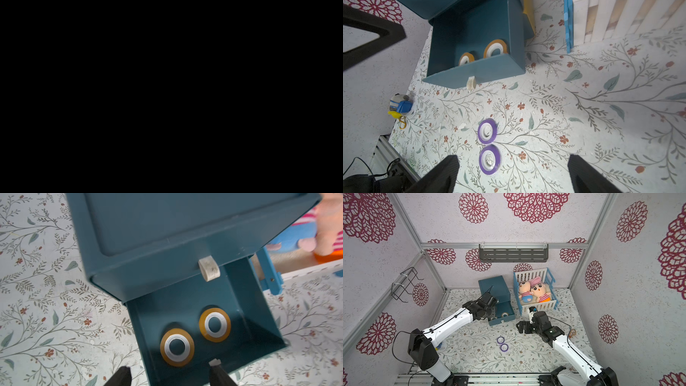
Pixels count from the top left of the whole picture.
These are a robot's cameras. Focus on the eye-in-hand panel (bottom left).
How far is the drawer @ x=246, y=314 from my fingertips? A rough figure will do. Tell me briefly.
Straight-line range from the fingertips to the drawer @ x=246, y=314: 183 millimetres.
